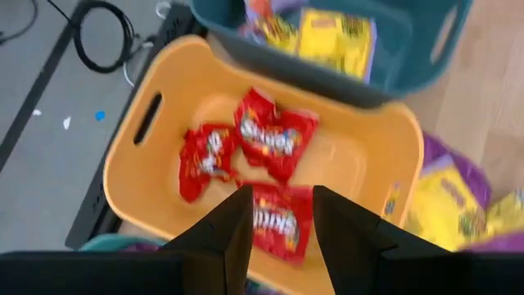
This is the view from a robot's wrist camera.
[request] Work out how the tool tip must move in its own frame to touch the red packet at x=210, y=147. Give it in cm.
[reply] 6.1 to the left, then 2.6 down, then 13.5 forward
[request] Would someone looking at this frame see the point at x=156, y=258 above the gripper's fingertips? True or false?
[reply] false
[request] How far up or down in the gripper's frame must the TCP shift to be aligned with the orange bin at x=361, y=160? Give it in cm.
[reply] 3.7 down
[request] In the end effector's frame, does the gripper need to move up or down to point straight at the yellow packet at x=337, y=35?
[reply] up
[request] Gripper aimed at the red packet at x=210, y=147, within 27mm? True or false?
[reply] false
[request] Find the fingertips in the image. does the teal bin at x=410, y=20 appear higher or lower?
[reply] higher
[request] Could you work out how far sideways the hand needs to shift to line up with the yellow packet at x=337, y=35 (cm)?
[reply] 6.1 to the right
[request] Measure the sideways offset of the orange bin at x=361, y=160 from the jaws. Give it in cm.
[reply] 8.0 to the right
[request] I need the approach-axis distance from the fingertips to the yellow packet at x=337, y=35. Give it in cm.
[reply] 18.6
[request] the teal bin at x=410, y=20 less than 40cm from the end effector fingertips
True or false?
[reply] true
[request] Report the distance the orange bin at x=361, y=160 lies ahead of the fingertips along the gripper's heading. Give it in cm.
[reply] 13.2
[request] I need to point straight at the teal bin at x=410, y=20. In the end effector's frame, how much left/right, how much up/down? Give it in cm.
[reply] 13.6 to the right, then 8.8 up
